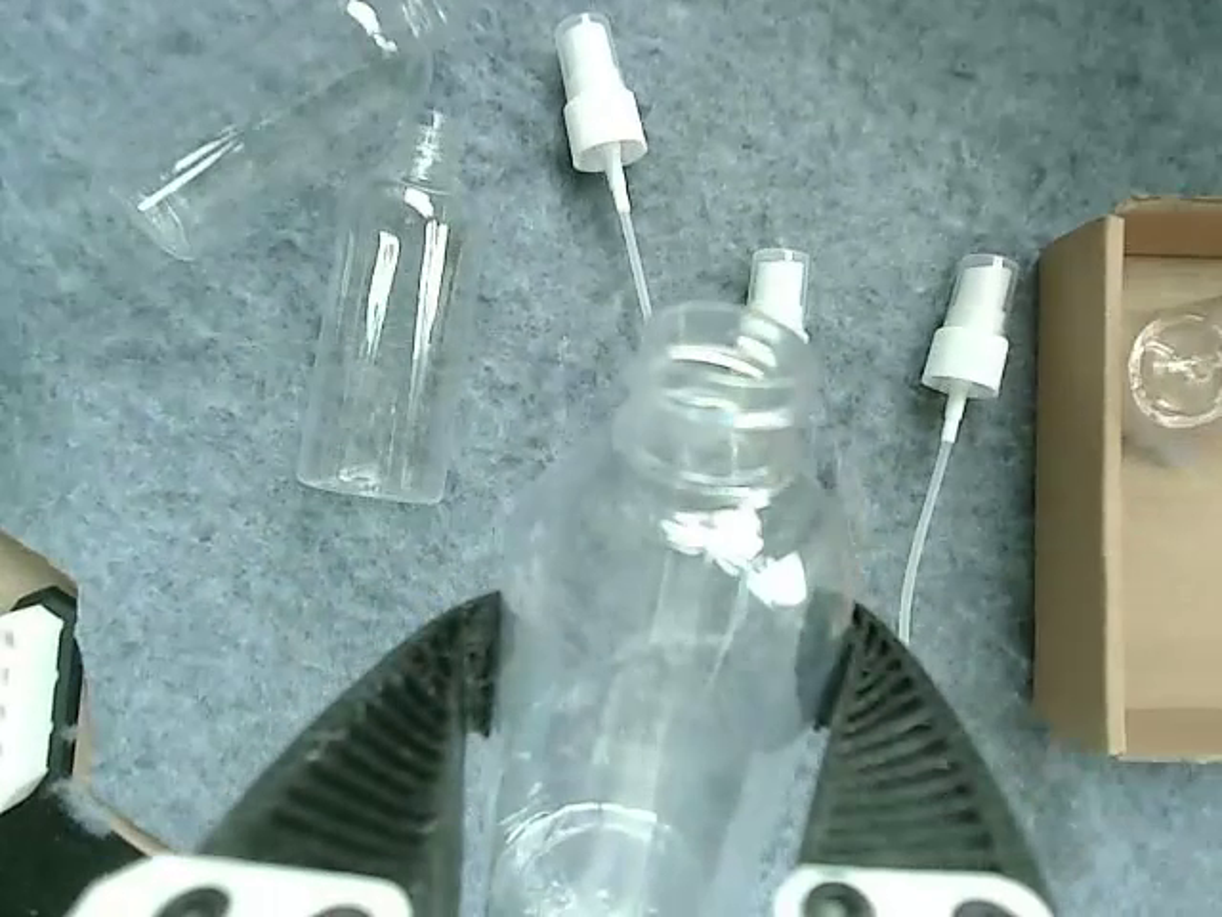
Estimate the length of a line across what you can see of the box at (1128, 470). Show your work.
Real size ≈ 15.2 cm
Edge pixels: (1128, 203), (1128, 757)
Size in the image = 757 - 203 = 554 px
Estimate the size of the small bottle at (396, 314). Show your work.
Real size ≈ 12.1 cm
Edge pixels: (369, 495), (427, 113)
Size in the image = √((427 - 369)² + (495 - 113)²) = 386 px
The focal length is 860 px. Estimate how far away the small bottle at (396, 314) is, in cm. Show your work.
Depth = focal length × real size / size in the image = 860 × 12.1 / 386 = 27.0 cm
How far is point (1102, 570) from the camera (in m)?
0.24
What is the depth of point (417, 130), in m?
0.27
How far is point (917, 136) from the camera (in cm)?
27.7
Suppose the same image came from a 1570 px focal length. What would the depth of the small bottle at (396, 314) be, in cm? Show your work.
Depth = focal length × real size / size in the image = 1570 × 12.1 / 386 = 49.2 cm
